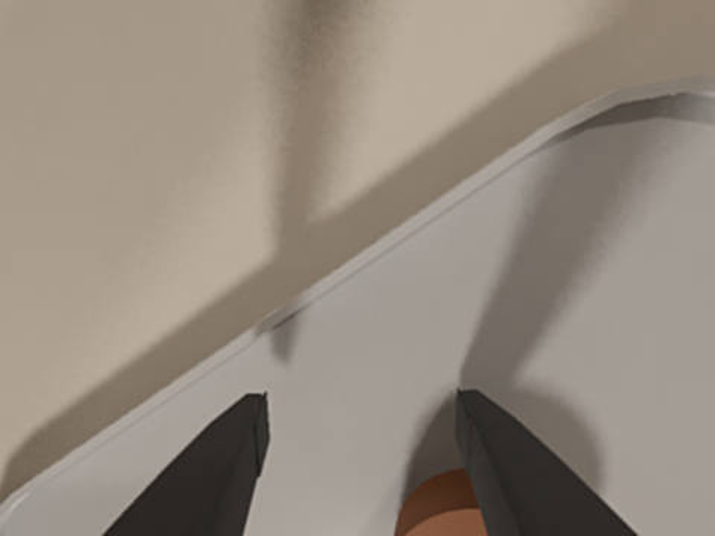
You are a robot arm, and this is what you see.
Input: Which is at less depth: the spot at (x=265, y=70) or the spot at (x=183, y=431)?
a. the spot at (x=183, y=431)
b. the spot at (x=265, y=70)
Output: b
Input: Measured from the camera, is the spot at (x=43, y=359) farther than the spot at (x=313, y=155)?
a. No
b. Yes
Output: b
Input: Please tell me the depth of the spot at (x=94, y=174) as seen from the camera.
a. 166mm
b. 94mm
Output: a
